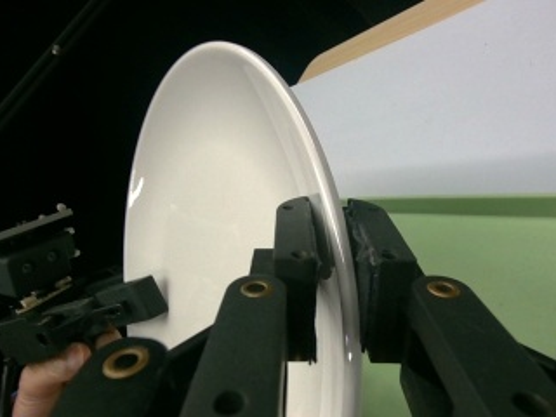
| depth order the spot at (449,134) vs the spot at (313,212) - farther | spot at (449,134) |
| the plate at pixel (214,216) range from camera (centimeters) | 20 |
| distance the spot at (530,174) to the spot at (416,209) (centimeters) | 7 |
